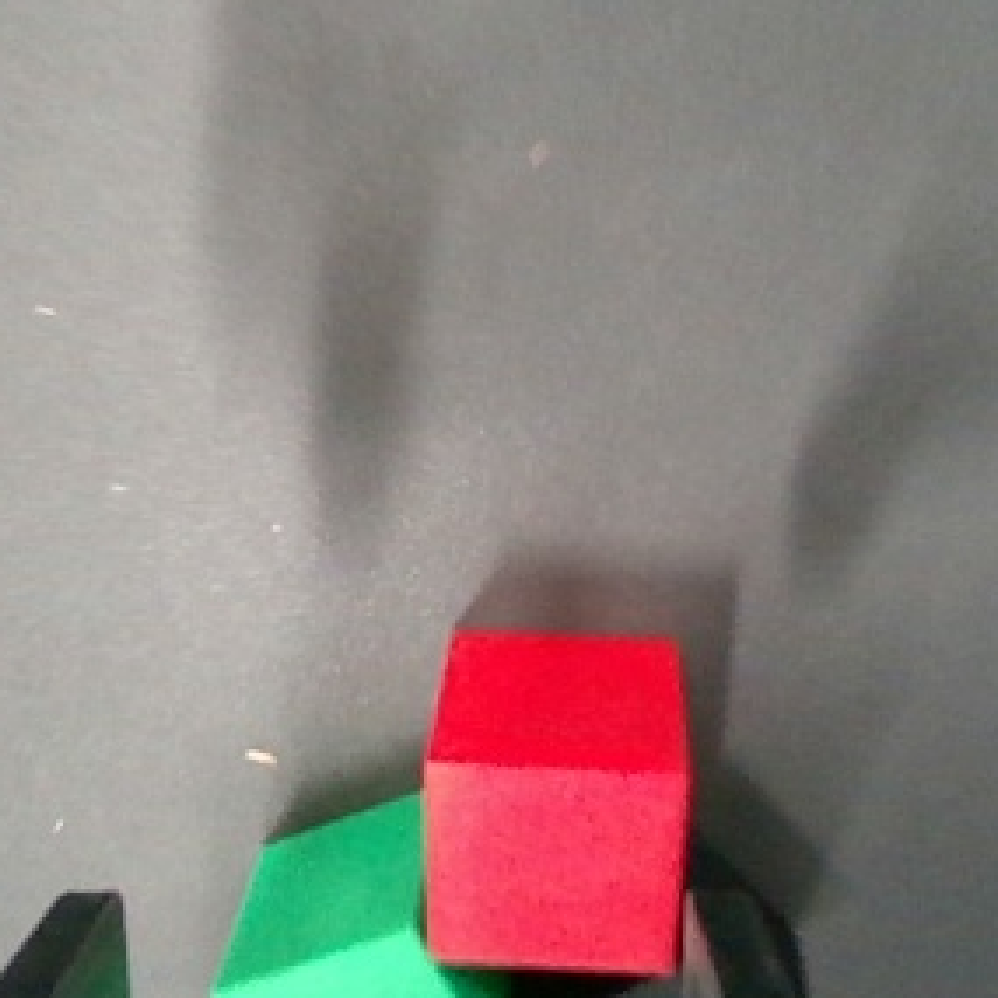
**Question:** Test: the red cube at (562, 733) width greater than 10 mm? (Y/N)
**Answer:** Y

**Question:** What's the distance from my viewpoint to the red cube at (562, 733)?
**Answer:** 17.3 cm

